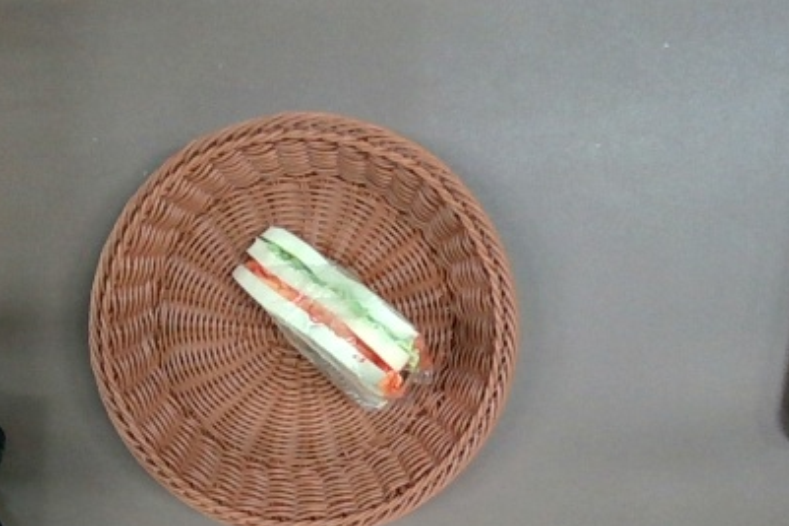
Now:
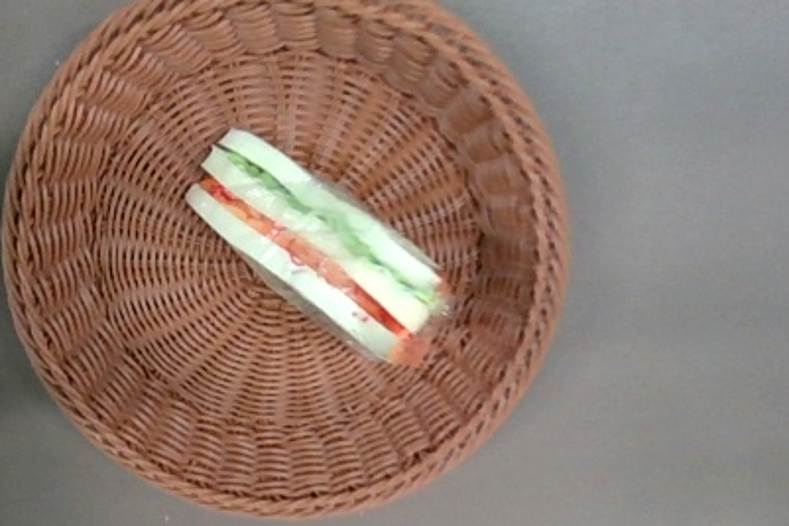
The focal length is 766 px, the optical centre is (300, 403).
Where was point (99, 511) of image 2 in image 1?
out of view
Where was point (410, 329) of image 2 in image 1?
[395, 369]
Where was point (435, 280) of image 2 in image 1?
[416, 337]
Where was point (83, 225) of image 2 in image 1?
[150, 291]
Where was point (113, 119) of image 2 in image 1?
[183, 214]
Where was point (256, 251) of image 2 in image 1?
[284, 312]
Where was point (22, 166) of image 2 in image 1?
[115, 241]
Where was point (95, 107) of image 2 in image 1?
[173, 204]
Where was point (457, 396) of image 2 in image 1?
[432, 445]
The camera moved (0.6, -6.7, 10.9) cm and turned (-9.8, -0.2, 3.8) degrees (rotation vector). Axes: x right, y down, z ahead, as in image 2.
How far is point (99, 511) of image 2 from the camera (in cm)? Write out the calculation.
Same point in image 1: out of view, so can't triangulate
Estimated depth: about 52.4 cm
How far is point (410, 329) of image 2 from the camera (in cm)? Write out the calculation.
Same point in image 1: (395, 369)
Lens distortion: small
With the camera's turn undone = (395, 369) rotated by (9.8, 0.2, -3.8) degrees = (393, 229)
Disparity in y = 229 - 329 = -100 px
Pixels from centre = 229 - 403 = -174 px
Depth = (focal length * move down - pixels from centre * move ahead) / disparity = (766 * (-6.7) - (-174) * 10.9) / (-100) = (-5132.2 - (-1896.6)) / (-100) = -3235.6 / (-100) = 32.4 cm
